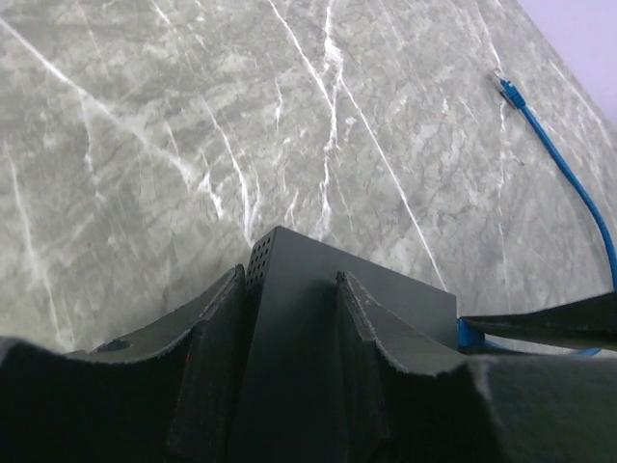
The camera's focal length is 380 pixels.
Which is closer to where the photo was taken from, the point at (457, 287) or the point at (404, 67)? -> The point at (457, 287) is closer.
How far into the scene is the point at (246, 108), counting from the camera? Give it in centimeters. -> I'd say 19.4 cm.
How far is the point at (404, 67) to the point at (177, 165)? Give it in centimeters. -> I get 19.9 cm.
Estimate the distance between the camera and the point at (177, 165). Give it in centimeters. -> It's roughly 16.4 cm from the lens.
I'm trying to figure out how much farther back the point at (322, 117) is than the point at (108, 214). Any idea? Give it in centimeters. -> Around 7.6 cm, I think.
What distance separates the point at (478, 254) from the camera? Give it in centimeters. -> Close to 24.5 cm.
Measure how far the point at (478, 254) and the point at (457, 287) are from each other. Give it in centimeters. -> About 3.6 cm, straight-line.
